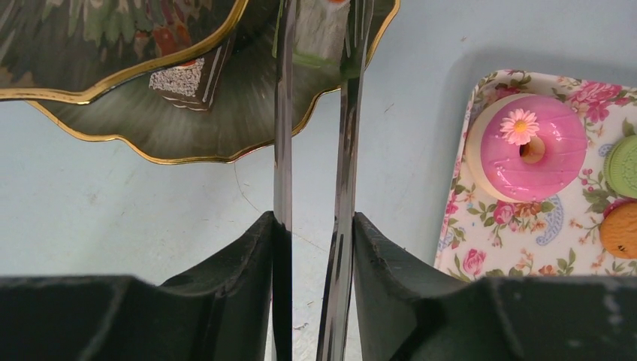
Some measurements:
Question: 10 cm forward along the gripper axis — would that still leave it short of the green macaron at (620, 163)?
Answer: No.

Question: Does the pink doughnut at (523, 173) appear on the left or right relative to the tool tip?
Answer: right

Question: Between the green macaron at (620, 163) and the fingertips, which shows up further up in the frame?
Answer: The green macaron at (620, 163).

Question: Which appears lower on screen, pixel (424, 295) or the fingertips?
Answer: Pixel (424, 295).

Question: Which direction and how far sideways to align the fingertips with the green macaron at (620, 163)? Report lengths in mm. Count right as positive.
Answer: 207

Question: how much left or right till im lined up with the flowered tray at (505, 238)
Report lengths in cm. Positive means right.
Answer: 13.6

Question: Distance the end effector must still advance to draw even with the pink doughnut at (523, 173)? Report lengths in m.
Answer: 0.045

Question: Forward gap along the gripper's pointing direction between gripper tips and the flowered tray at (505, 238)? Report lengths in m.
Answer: 0.033

